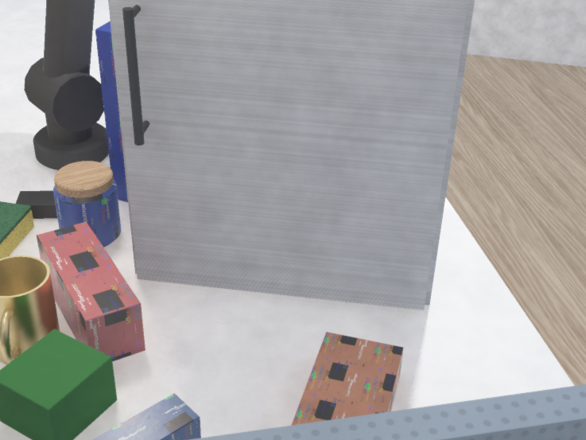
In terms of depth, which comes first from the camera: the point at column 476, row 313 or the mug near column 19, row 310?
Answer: the mug near column 19, row 310
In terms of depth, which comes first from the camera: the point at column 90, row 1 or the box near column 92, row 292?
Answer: the box near column 92, row 292
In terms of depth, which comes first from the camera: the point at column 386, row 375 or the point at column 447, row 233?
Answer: the point at column 386, row 375
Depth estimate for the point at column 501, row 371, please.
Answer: around 96.7 centimetres
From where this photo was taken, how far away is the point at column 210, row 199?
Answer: around 100.7 centimetres
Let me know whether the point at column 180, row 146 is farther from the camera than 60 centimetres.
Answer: yes
